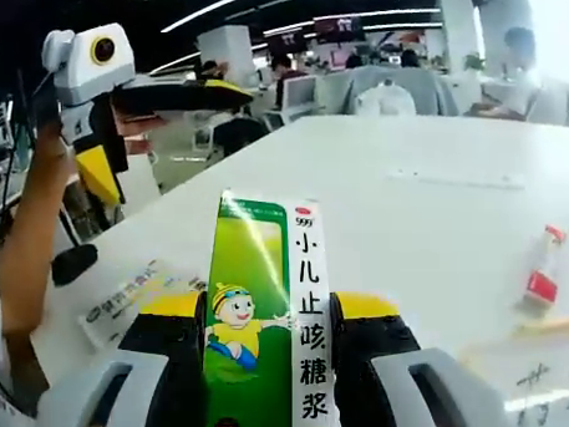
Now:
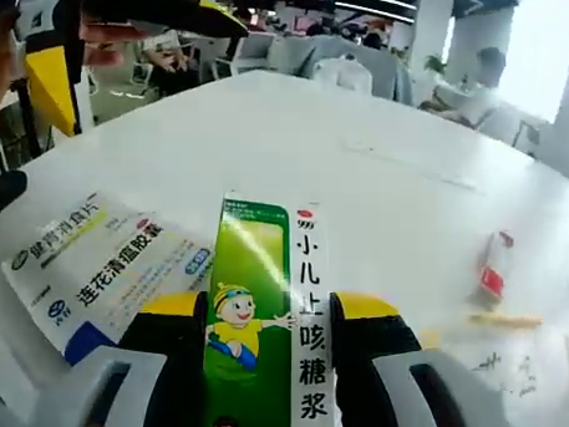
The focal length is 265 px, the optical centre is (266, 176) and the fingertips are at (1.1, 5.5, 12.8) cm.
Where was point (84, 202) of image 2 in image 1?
[145, 267]
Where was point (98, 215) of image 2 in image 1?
[158, 277]
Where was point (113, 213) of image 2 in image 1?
[170, 274]
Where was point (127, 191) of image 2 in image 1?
[183, 254]
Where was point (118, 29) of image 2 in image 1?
[148, 120]
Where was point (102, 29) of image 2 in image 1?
[135, 123]
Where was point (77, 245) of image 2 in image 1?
[141, 301]
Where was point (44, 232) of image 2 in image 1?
[113, 293]
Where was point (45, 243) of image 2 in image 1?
[114, 301]
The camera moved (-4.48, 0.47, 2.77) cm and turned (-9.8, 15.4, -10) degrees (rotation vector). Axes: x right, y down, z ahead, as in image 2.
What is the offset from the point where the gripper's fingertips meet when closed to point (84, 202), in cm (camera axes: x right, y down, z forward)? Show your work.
In image 1: (145, 267)
Lens distortion: too large to triangulate
Depth ~ 18.2 cm
Right of the camera ~ -15.2 cm
Down from the camera ~ 2.2 cm
From the fingertips = (right, down, depth) - fingertips = (-15.2, 2.2, 18.2) - (1.1, 5.5, 12.8) = (-16.3, -3.3, 5.4) cm
Would the fingertips close on that exact spot? no
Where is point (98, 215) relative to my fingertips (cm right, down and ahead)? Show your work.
In image 1: (158, 277)
Lens distortion: too large to triangulate
Depth ~ 17.3 cm
Right of the camera ~ -12.9 cm
Down from the camera ~ 3.1 cm
From the fingertips = (right, down, depth) - fingertips = (-12.9, 3.1, 17.3) - (1.1, 5.5, 12.8) = (-14.0, -2.4, 4.5) cm
Would the fingertips close on that exact spot? no
